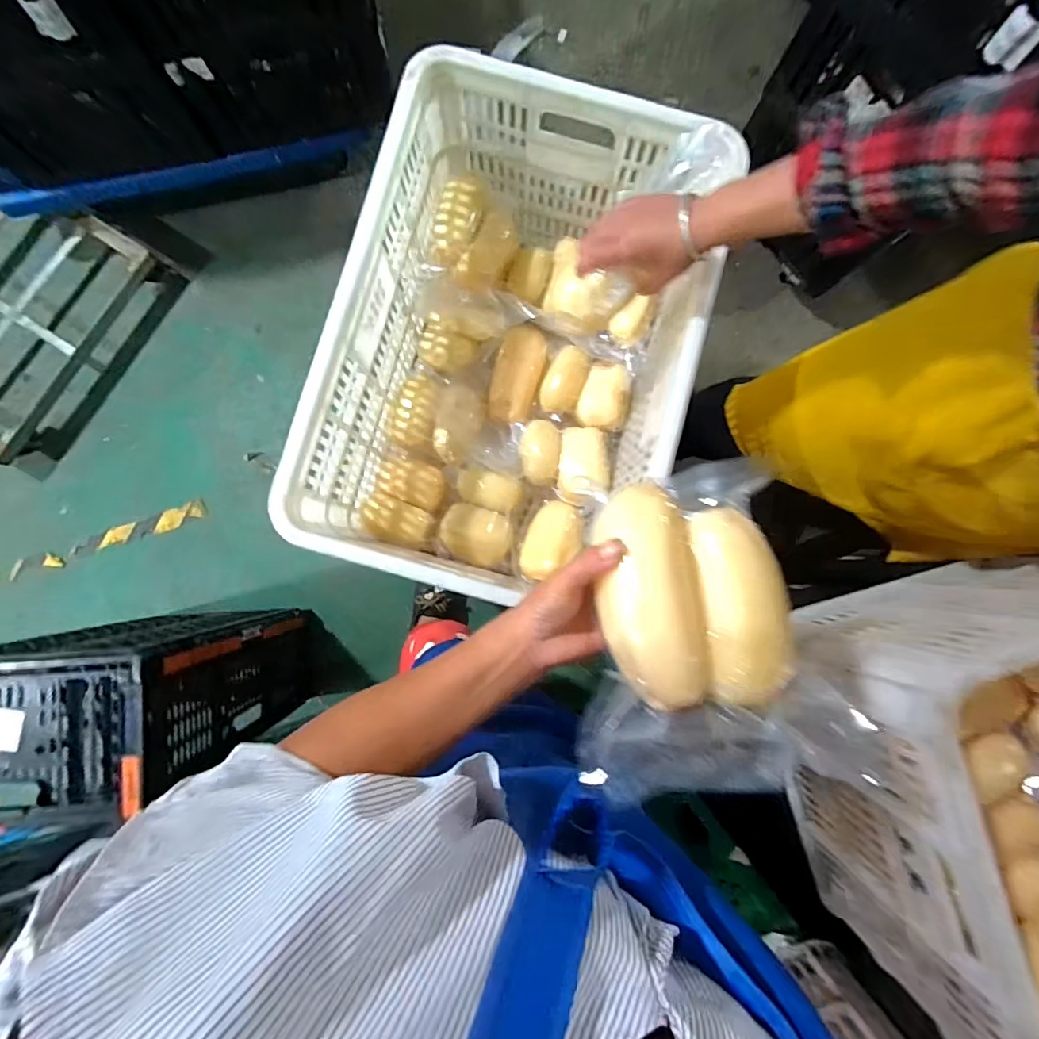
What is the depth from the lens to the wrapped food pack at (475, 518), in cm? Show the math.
Edges: (492, 470), (469, 565)
Real span across the line of sight: about 15.2 cm
Span in pixels = sqrt((492 - 469)^2 + (565 - 470)^2) = 98 px
Focal length: about 510 px
Depth = focal length * real span / span in pixels = 510 * 15.2 / 98 = 79.1 cm
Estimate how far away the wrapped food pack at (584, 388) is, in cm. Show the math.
Edges: (543, 376), (629, 399)
Real span across the line of sight: about 14.2 cm
Span in pixels = sqrt((629 - 543)^2 + (399 - 376)^2) = 89 px
Depth = focal length * real span / span in pixels = 510 * 14.2 / 89 = 81.4 cm
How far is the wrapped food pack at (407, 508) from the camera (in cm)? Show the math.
Edges: (415, 459), (389, 544)
Real span across the line of sight: about 13.9 cm
Span in pixels = sqrt((415 - 389)^2 + (544 - 459)^2) = 89 px
Depth = focal length * real span / span in pixels = 510 * 13.9 / 89 = 79.7 cm
